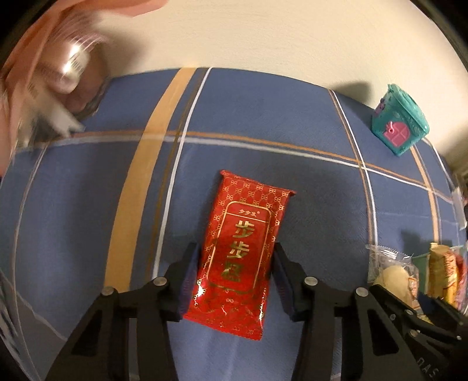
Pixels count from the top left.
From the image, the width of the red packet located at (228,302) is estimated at 4.0 cm.
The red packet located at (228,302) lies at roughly 8.9 cm from the camera.
